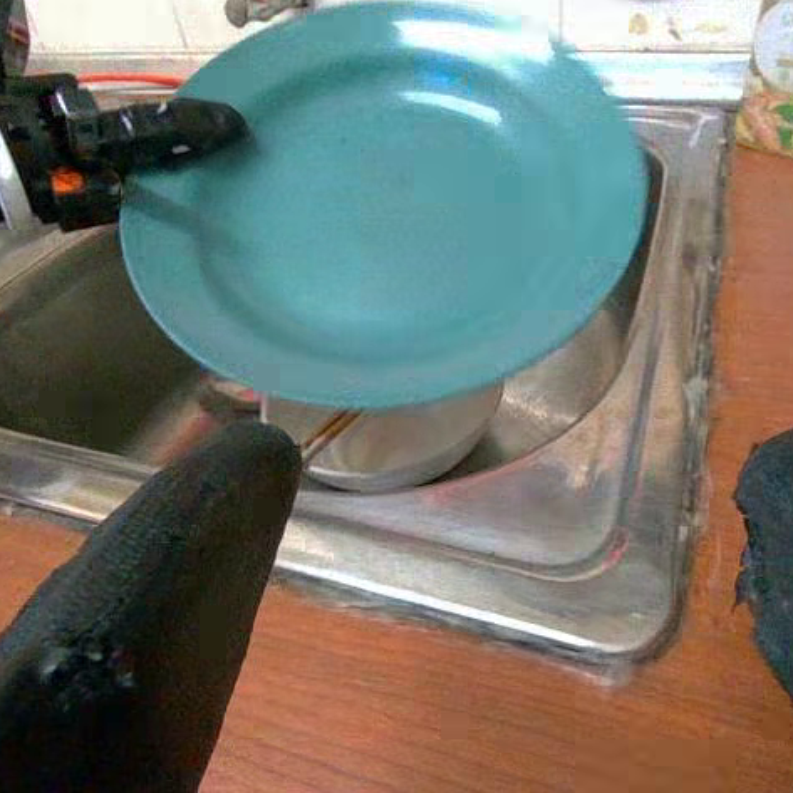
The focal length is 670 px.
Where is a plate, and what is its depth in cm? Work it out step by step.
Location: (374, 198)
Endpoints: (123, 204), (646, 204)
Size in the image = 646 − 123 = 523 px
Physical size ≈ 22.4 cm
Distance from the camera = focal length × physical size ÷ size in the image = 670 × 22.4 ÷ 523 = 28.7 cm
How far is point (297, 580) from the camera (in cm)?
19.6
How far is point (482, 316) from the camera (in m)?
0.266
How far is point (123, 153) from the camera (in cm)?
28.8
